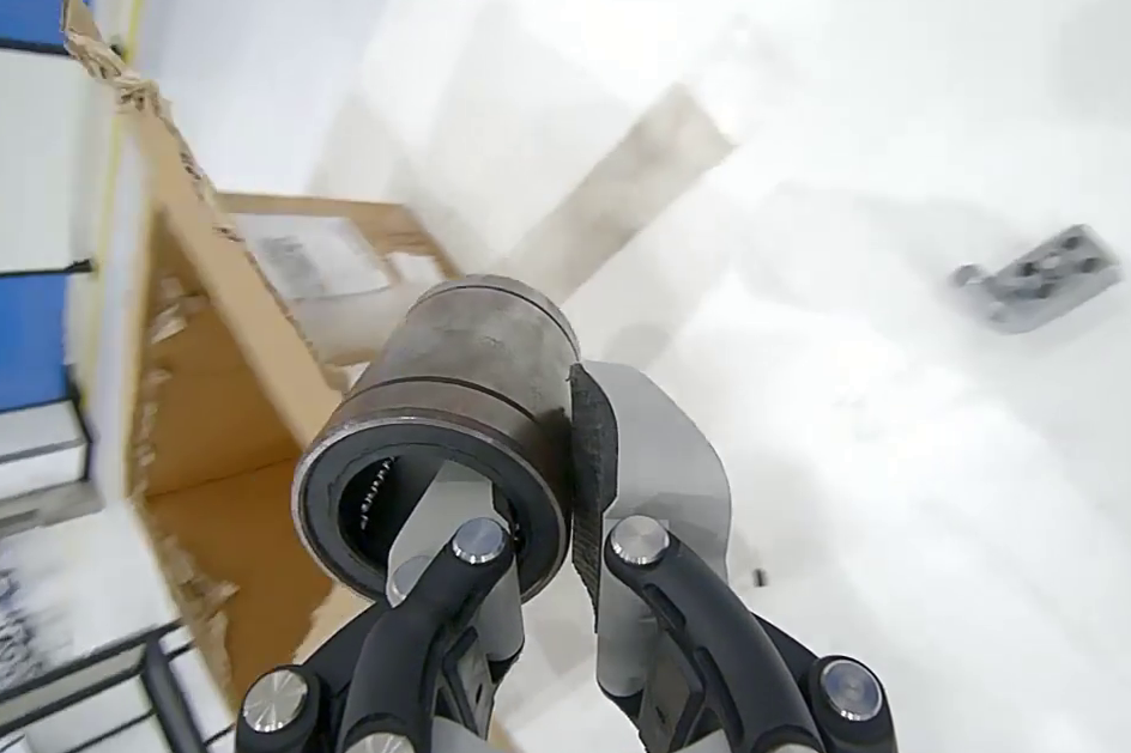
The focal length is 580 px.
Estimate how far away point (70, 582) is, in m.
4.291
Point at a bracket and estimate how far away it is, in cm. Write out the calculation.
Location: (1038, 279)
Edges: (1027, 252), (1052, 320)
Span in the image = √((1052 - 1027)² + (320 - 252)²) = 72 px
Physical span ≈ 2.6 cm
Distance = focal length × physical span / span in the image = 580 × 2.6 / 72 = 20.9 cm
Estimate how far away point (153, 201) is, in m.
0.293
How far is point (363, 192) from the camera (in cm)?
45.8
